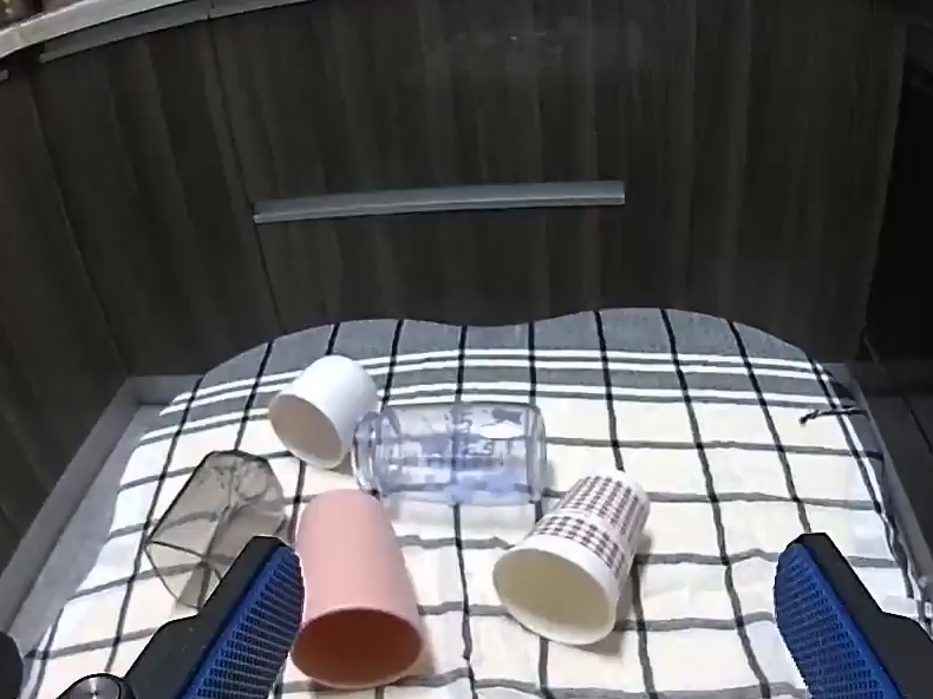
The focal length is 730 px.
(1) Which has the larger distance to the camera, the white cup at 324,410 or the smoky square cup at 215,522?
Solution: the white cup
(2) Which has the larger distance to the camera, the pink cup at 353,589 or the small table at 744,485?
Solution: the small table
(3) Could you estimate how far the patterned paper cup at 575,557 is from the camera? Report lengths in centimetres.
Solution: about 36.7 cm
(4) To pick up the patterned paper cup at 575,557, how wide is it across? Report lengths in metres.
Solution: about 0.064 m
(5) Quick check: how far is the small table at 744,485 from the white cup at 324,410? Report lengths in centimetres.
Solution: about 29.9 cm
